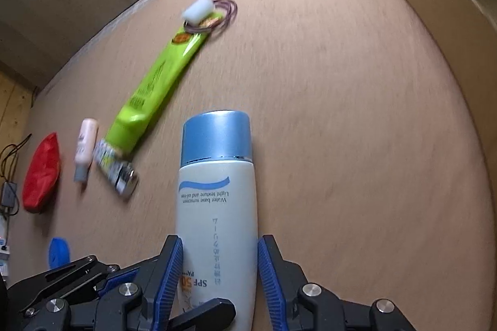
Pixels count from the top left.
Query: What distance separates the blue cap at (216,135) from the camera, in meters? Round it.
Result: 0.13 m
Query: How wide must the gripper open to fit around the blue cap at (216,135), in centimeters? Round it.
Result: 4 cm
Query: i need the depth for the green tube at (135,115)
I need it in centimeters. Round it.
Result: 19 cm
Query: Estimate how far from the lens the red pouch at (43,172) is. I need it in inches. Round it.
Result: 10 in
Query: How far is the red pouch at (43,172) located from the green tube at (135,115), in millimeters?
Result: 179 mm
